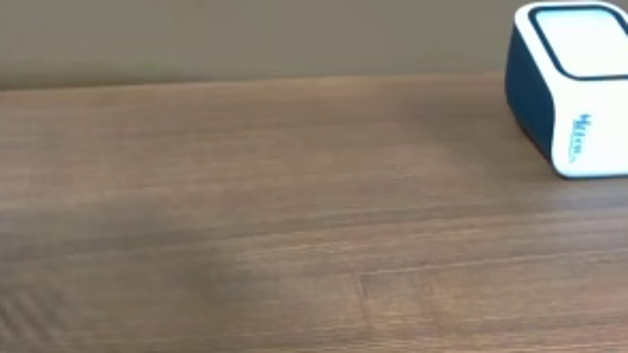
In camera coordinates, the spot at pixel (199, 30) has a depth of 60 centimetres.
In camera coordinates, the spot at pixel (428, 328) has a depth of 35 centimetres.
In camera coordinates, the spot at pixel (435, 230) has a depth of 43 centimetres.
